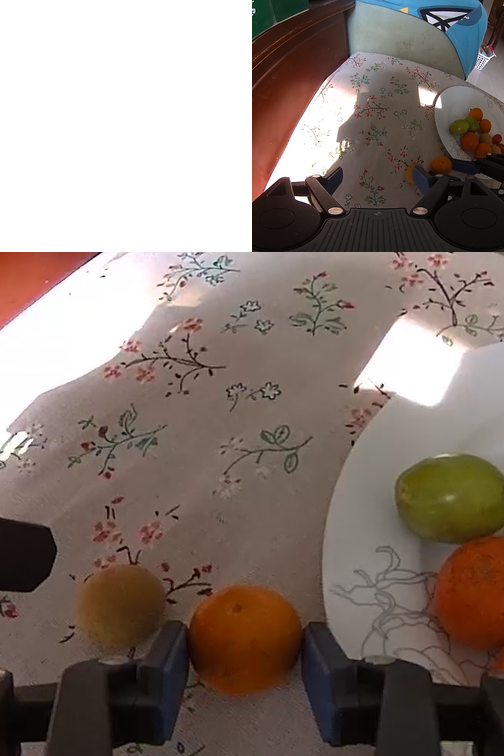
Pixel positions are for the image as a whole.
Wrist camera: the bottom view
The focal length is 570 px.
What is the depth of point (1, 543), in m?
0.130
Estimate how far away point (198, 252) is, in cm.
31.8
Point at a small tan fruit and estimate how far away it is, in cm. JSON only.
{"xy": [120, 603], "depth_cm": 16.7}
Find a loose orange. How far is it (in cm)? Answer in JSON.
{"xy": [245, 638], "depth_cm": 13.2}
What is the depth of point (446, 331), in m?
0.238
